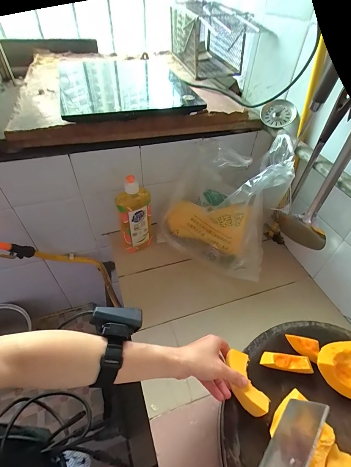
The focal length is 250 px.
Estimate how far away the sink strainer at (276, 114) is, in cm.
57.0
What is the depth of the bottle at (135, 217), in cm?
60.5
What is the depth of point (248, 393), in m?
0.377
